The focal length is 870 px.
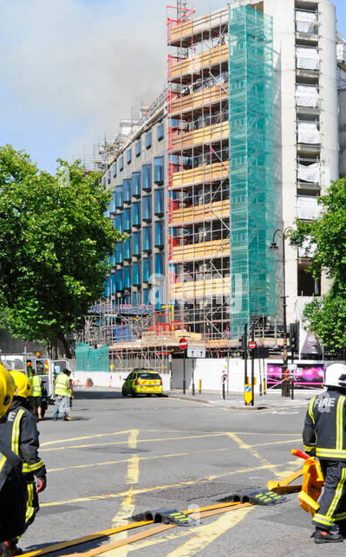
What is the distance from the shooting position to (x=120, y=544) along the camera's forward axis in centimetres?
777

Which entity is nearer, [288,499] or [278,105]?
[288,499]

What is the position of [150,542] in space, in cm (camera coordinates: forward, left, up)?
(800, 21, -248)

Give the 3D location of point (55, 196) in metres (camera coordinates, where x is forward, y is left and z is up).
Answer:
(42.14, 5.63, 3.94)

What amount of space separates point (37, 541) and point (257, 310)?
46588 millimetres

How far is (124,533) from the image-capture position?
8.37 m

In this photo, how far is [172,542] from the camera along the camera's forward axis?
8.00m

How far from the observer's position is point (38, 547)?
7799 millimetres

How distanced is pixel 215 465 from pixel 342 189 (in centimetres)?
3582

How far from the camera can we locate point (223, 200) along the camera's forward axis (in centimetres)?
5795

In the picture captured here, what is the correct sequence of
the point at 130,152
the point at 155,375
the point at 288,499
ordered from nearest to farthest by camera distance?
the point at 288,499 → the point at 155,375 → the point at 130,152

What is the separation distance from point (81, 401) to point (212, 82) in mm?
27763

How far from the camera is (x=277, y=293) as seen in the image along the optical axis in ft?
185

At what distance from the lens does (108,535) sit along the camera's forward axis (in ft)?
26.8

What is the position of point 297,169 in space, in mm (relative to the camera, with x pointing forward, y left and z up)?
(58132, -8354, 7276)

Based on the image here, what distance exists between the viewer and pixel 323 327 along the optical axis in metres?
47.3

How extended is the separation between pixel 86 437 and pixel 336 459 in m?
12.0

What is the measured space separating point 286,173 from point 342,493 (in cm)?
5100

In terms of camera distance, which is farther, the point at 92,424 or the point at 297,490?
the point at 92,424

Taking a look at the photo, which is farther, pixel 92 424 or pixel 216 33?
pixel 216 33

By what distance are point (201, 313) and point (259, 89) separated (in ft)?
48.9

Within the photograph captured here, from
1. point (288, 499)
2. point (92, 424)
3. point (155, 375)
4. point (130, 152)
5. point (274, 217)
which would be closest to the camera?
point (288, 499)

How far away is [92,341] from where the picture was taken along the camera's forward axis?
236 ft
